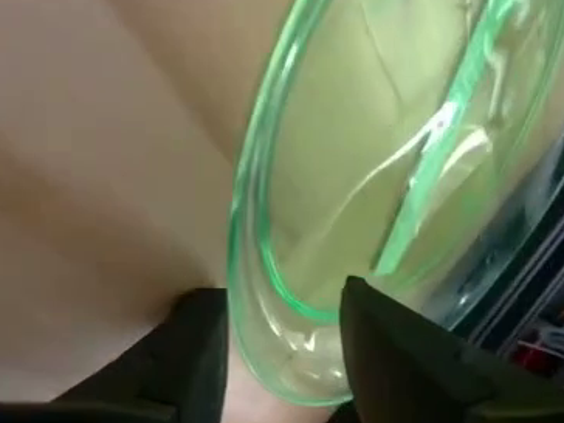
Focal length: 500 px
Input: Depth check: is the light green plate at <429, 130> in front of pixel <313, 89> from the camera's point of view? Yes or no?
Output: no
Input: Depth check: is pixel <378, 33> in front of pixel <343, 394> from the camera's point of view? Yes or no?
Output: yes
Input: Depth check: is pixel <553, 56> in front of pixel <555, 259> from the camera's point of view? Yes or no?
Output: yes
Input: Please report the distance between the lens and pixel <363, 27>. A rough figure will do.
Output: 10 cm
